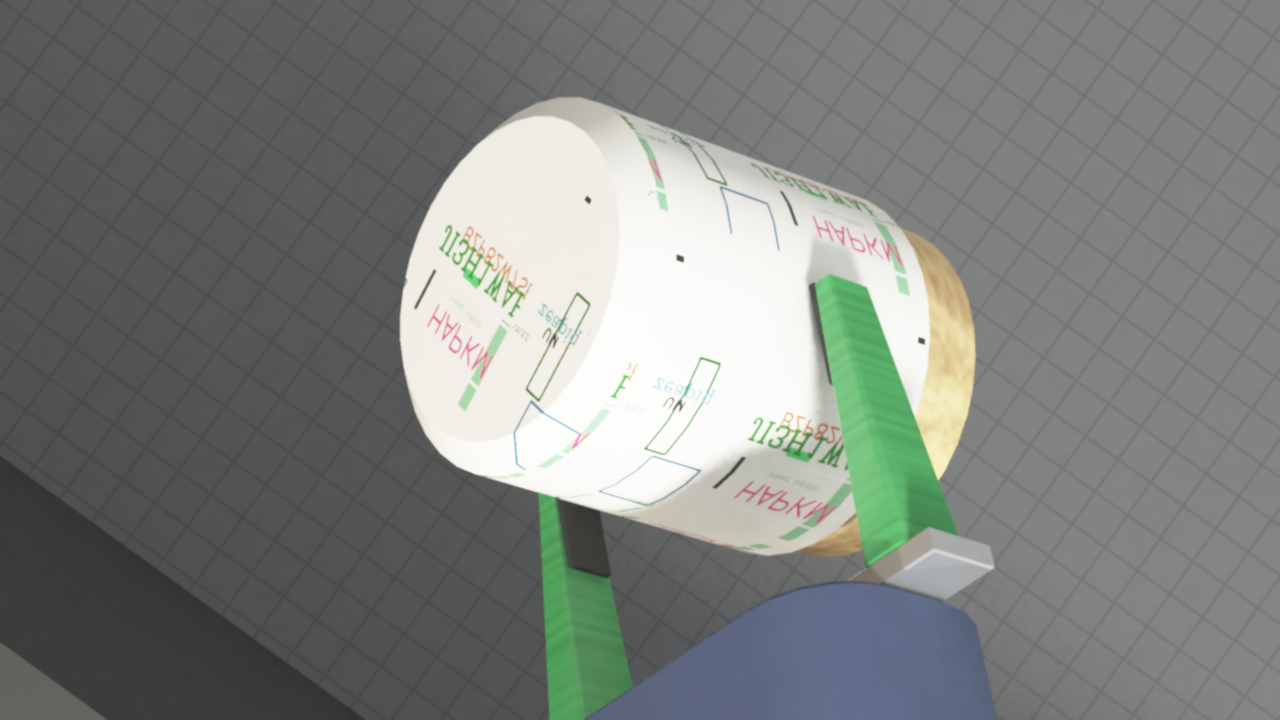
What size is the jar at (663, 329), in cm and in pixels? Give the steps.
Actual span ≈ 12.8 cm
Endpoints: (414, 247), (961, 429)
Apparent span = √((961 − 414)² + (429 − 247)²) = 576 px
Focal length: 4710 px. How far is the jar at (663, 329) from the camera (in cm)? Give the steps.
Depth = focal length × actual span ÷ apparent span = 4710 × 12.8 ÷ 576 = 104.7 cm
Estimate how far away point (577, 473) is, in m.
1.01
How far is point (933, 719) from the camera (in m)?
0.95
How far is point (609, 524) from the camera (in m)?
1.96
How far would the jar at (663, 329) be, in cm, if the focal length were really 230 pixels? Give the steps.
Depth = focal length × actual span ÷ apparent span = 230 × 12.8 ÷ 576 = 5.1 cm
